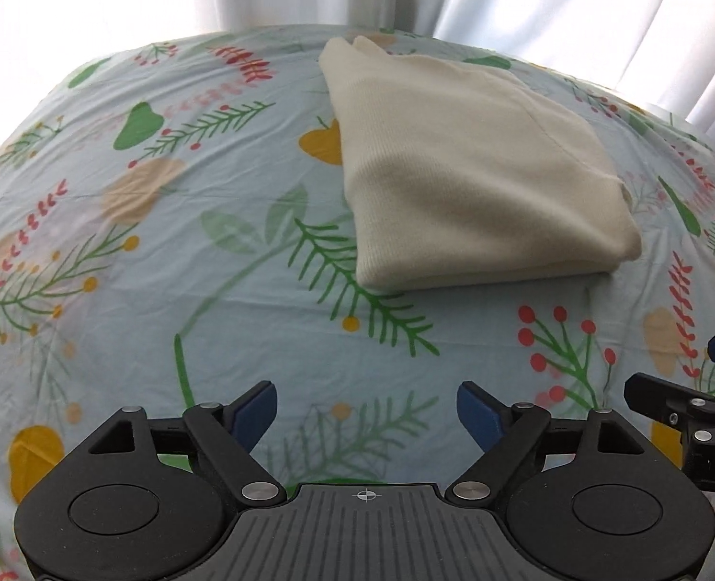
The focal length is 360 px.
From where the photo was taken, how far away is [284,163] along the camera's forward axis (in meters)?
0.261

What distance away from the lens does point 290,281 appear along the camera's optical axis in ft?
0.695

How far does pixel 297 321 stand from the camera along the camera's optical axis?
0.657ft

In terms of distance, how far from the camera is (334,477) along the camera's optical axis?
161 mm

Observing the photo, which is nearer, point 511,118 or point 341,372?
point 341,372

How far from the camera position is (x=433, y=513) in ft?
0.177

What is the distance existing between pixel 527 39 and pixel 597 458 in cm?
60.0

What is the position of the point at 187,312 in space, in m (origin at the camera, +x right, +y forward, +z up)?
(-0.102, 0.199, -0.012)

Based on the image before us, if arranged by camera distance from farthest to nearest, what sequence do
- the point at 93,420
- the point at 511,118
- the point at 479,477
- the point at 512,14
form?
the point at 512,14
the point at 511,118
the point at 93,420
the point at 479,477

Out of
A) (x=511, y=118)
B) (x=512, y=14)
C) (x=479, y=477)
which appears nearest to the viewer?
(x=479, y=477)

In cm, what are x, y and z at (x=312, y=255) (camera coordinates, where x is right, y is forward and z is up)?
(-2.8, 22.2, 2.2)

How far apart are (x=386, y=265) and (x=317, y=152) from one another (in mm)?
135

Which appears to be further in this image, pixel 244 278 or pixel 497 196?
pixel 244 278

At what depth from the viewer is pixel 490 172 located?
0.196 m

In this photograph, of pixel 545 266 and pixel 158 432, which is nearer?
pixel 158 432

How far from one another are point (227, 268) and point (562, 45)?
59.2cm

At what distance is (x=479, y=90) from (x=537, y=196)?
14.0 cm

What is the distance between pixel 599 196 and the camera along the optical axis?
192 mm

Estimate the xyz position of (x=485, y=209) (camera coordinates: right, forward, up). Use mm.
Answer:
(70, 186, 45)

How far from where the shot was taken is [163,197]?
0.242 meters

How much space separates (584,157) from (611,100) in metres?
0.288

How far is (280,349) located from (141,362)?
0.087 m

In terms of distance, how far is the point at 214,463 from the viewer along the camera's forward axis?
0.222 feet
